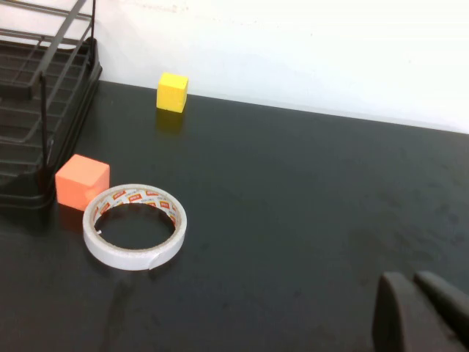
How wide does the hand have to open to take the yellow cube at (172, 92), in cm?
about 3.9 cm

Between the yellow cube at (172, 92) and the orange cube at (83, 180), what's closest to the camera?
the orange cube

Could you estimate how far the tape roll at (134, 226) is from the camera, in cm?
about 43.3 cm

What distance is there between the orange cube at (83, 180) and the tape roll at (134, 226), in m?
about 0.064 m

